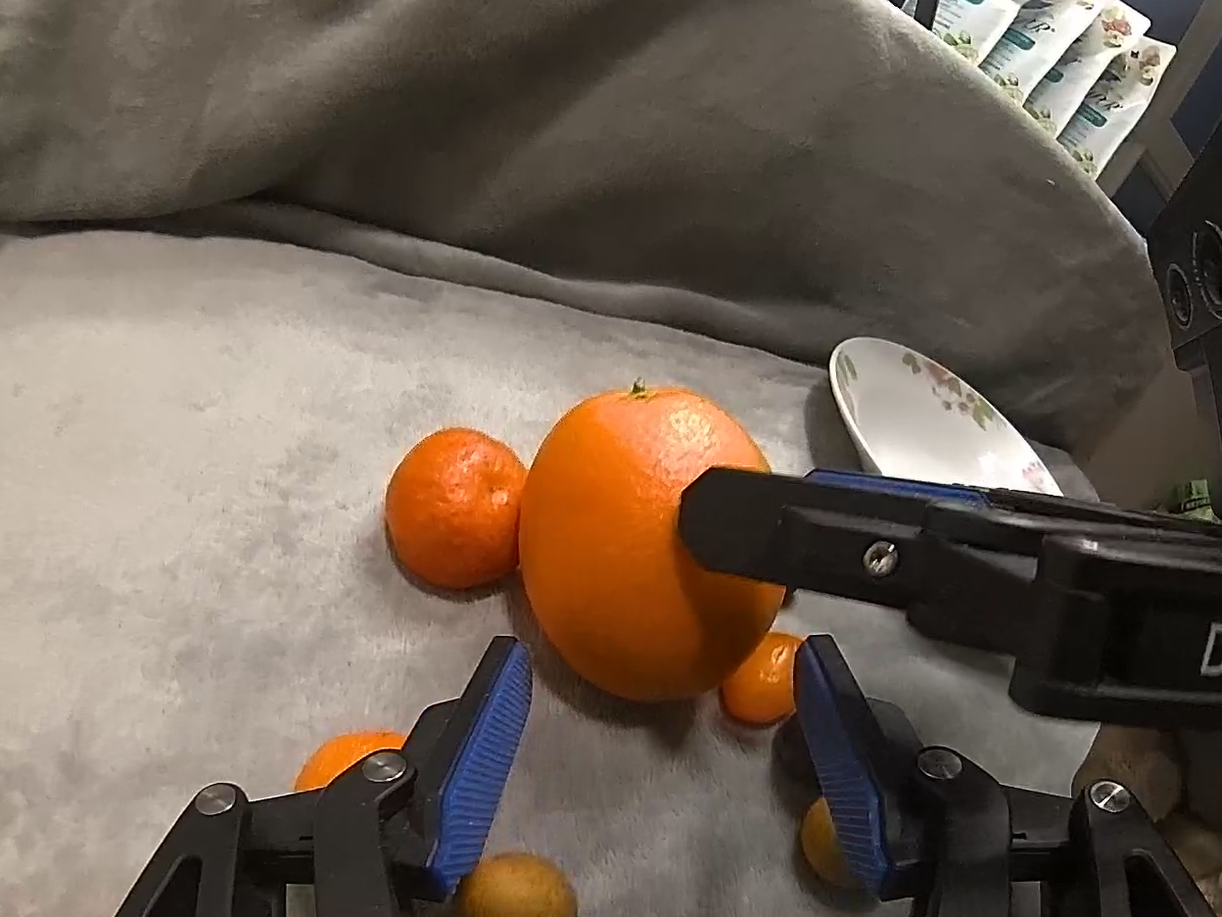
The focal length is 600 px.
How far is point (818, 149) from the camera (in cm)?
22.7
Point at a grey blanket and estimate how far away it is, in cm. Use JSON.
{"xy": [592, 70], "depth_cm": 19.6}
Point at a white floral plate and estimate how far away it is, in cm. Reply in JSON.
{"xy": [914, 419], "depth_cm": 31.0}
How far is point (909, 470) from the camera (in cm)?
28.6
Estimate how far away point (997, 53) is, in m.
0.351
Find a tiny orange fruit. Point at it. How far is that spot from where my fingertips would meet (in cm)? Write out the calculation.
Where the fingertips would meet: pixel (664, 650), depth ≈ 13.1 cm
Tiny orange fruit: pixel (451, 503), depth ≈ 13.5 cm
Forward = object depth − fingertip depth = 13.5 − 13.1 = 0.4 cm
Right of the fingertips ≈ -5.0 cm
Down from the fingertips ≈ -3.3 cm
Total distance = √(forward² + right² + down²) = √(0.4² + (-5.0)² + (-3.3)²) = 6.0 cm
